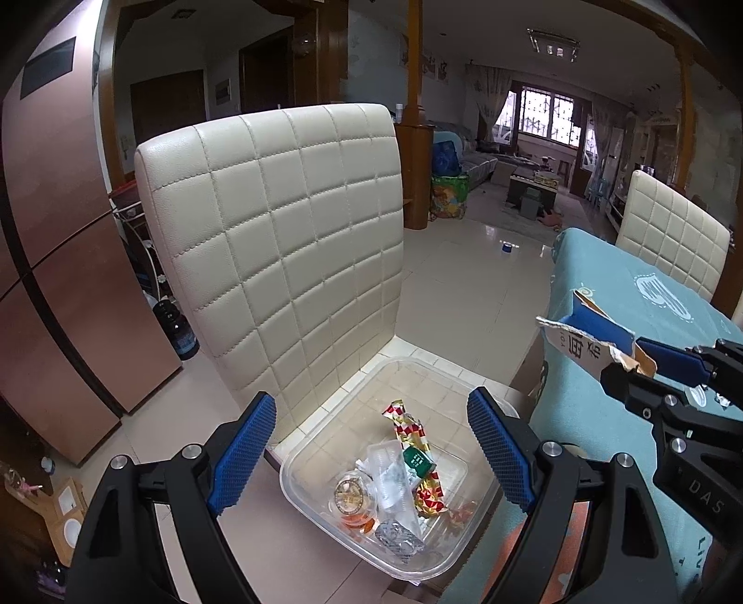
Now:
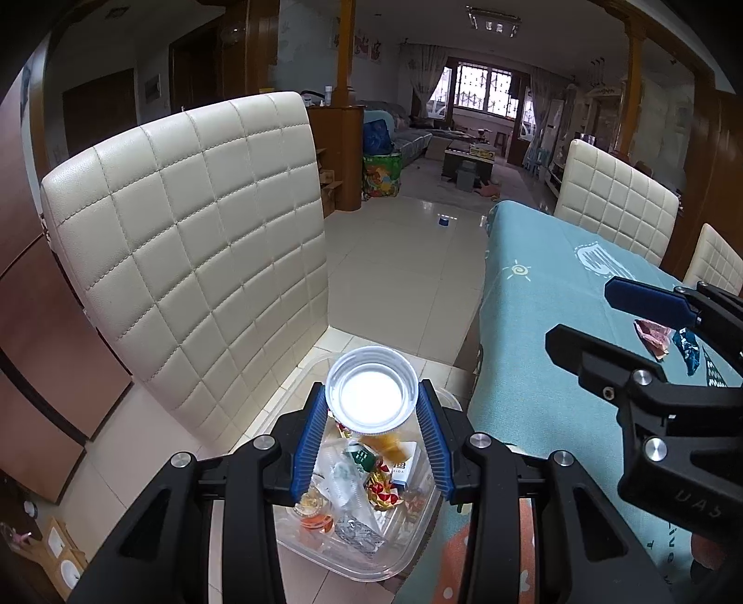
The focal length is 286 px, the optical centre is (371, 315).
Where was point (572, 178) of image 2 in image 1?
[633, 209]
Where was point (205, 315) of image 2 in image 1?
[286, 303]
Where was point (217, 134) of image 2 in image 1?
[312, 134]
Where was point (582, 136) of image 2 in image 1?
[641, 167]
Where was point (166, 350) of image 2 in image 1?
[244, 329]
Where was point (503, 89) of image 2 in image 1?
[566, 116]
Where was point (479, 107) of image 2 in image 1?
[543, 134]
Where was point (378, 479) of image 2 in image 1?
[427, 486]
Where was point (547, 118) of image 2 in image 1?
[608, 148]
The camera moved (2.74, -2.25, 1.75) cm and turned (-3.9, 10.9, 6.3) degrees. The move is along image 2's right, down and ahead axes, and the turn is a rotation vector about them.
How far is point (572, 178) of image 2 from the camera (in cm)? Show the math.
Same point in image 1: (633, 209)
Lens distortion: too large to triangulate
Depth ≈ 50.8 cm
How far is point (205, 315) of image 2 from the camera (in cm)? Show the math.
Same point in image 1: (286, 303)
Lens distortion: too large to triangulate
Depth ≈ 31.0 cm
